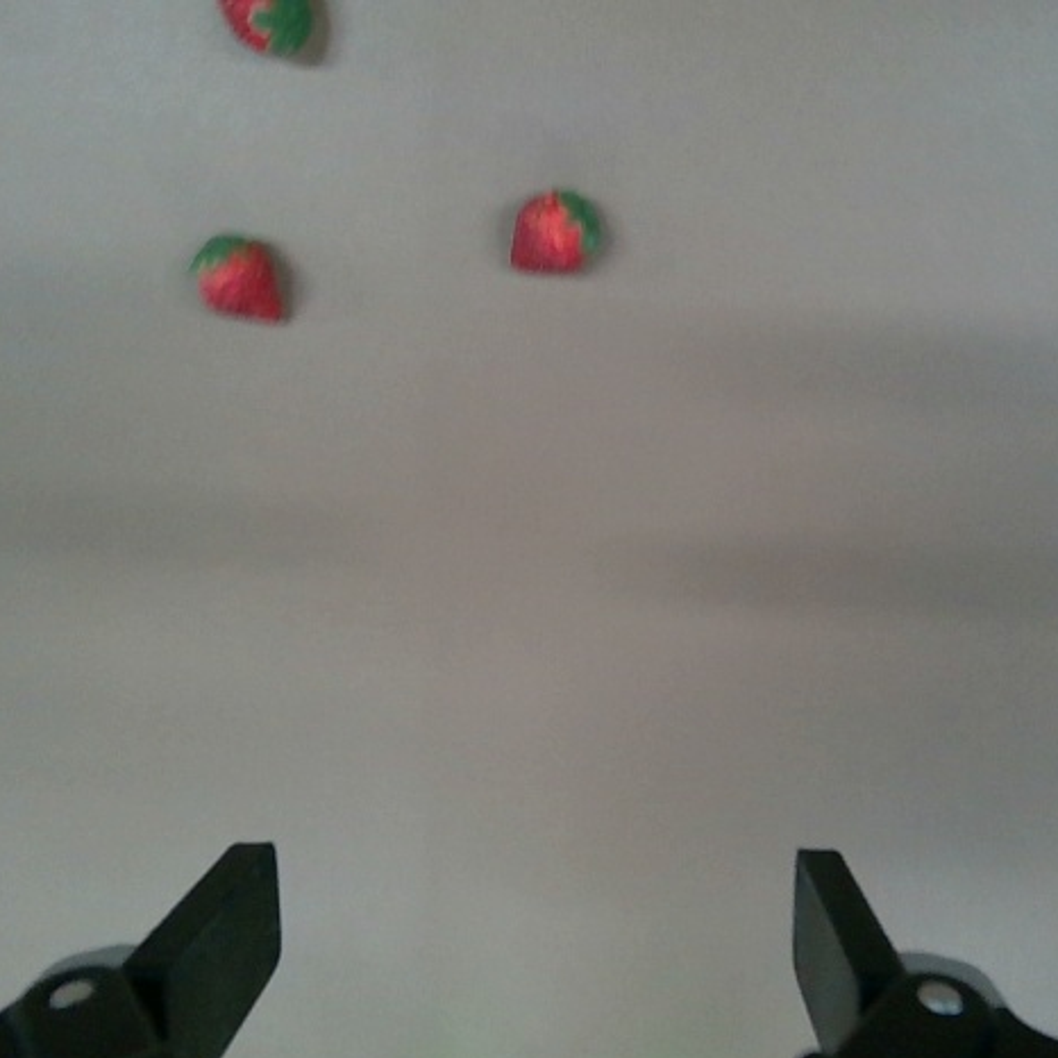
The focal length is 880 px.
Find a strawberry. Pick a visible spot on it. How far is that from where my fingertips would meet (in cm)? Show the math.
Where the fingertips would meet: pixel (545, 868), depth ~ 16.4 cm
Strawberry: pixel (559, 228), depth ~ 34.7 cm
Forward = object depth - fingertip depth = 34.7 - 16.4 = 18.3 cm
Right of the fingertips ~ -0.6 cm
Down from the fingertips ~ -18.6 cm
Straight-line distance = sqrt(forward**2 + right**2 + down**2) = sqrt(18.3**2 + (-0.6)**2 + (-18.6)**2) = 26.1 cm
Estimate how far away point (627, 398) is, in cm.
39.9
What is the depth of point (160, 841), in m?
0.499
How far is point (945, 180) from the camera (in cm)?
36.2
